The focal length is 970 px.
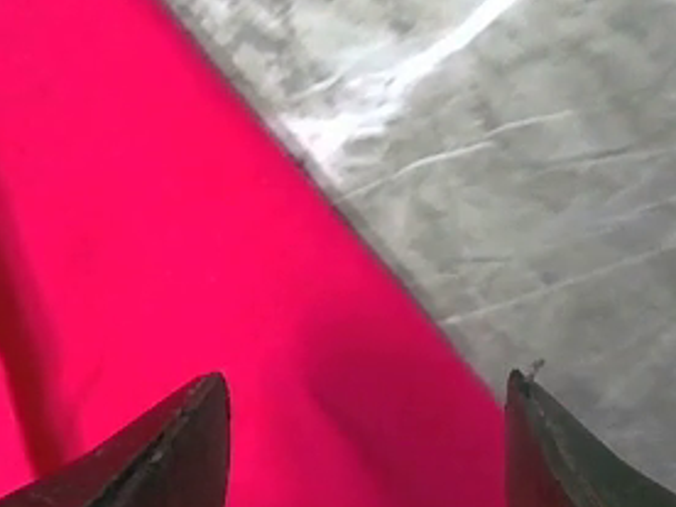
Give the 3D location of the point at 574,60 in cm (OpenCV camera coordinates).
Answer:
(3.9, -3.2, 15.9)

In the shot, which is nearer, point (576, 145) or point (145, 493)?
point (145, 493)

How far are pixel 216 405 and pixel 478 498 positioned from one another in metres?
0.062

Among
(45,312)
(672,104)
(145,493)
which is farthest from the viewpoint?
(45,312)

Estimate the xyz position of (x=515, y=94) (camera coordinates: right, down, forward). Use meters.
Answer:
(0.030, -0.027, 0.162)

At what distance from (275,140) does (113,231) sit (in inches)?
1.31

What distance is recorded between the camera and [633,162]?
161 millimetres

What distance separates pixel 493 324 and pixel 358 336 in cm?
2.4

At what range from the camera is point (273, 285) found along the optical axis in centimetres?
17.3

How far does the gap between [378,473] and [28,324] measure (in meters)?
0.071

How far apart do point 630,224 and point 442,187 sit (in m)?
0.033

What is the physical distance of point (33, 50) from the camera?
170 mm

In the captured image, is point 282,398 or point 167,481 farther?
point 282,398

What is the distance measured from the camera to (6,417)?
0.187 meters

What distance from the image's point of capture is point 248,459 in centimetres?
18.1

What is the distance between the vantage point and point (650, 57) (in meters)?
0.156

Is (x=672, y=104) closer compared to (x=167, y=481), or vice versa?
(x=167, y=481)

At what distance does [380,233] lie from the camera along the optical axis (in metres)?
0.172

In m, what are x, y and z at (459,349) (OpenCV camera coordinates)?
(0.022, 0.017, 0.174)

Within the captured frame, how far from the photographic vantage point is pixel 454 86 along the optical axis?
0.536 ft

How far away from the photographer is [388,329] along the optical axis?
0.172m

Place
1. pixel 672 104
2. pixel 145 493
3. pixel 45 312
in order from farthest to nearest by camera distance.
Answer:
pixel 45 312, pixel 672 104, pixel 145 493
